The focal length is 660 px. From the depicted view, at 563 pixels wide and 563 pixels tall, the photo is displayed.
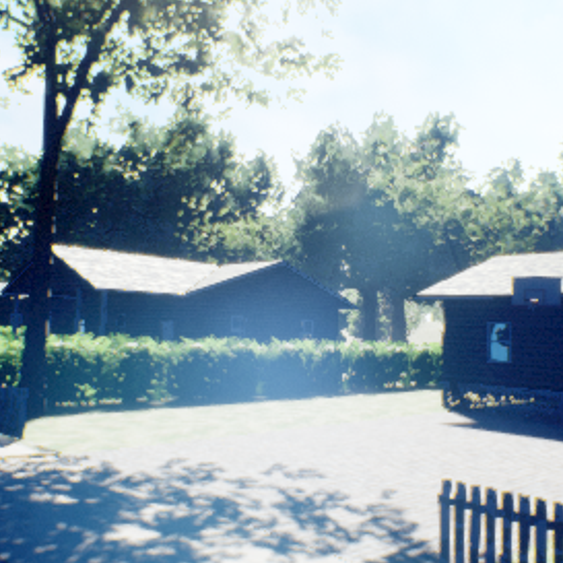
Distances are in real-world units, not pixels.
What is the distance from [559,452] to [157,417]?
478 inches

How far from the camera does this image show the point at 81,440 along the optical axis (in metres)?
16.9

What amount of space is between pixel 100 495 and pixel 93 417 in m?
10.1

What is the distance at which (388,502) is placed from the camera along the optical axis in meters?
11.3

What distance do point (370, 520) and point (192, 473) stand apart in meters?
4.48

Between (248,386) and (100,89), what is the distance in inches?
534

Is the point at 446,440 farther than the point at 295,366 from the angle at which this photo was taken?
No

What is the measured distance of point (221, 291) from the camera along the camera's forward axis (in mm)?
34554

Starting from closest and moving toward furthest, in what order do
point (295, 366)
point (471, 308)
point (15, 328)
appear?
point (471, 308), point (295, 366), point (15, 328)

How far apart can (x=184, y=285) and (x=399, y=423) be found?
1596 cm

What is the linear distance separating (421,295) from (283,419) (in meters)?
8.03

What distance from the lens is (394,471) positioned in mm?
13868

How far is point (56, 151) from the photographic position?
862 inches

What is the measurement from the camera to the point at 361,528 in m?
9.74

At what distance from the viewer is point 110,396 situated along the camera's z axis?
982 inches

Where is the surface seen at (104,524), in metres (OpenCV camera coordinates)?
(-2.47, 3.48, 9.59)

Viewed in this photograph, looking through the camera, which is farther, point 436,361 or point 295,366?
point 436,361

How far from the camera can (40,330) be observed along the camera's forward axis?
825 inches

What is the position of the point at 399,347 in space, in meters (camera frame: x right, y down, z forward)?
(6.46, 3.64, 35.14)

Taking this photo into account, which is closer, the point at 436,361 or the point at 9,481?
the point at 9,481

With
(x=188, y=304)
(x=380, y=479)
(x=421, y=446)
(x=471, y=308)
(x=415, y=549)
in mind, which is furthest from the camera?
(x=188, y=304)

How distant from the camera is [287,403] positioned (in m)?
26.5

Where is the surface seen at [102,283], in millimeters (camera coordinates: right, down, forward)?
(-7845, 168, 30231)
